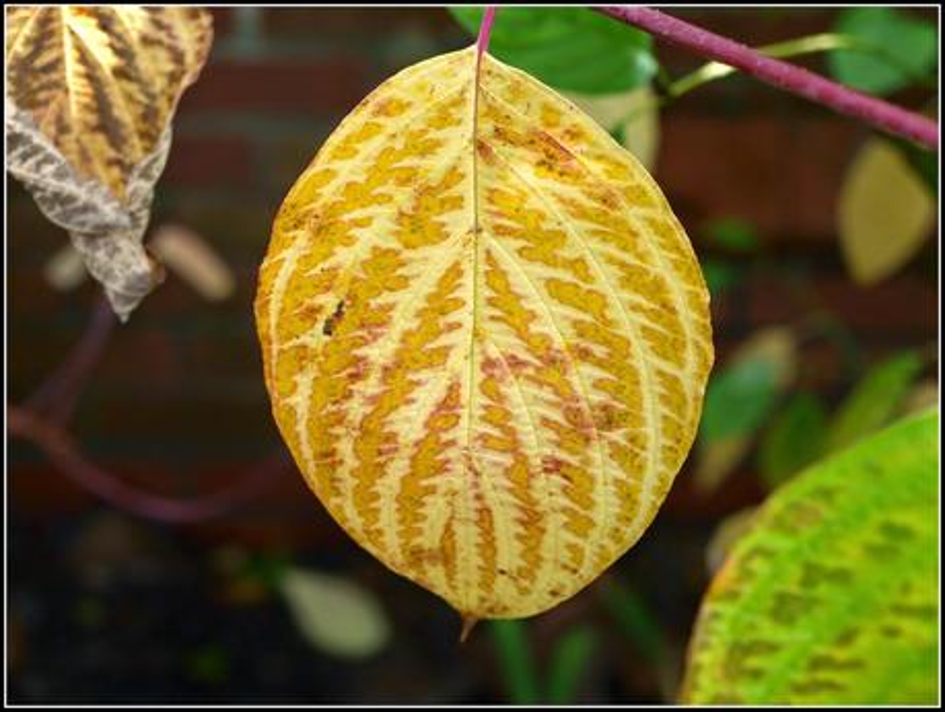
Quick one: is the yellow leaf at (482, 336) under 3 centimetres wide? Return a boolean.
false

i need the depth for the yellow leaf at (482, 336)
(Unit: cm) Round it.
about 31 centimetres

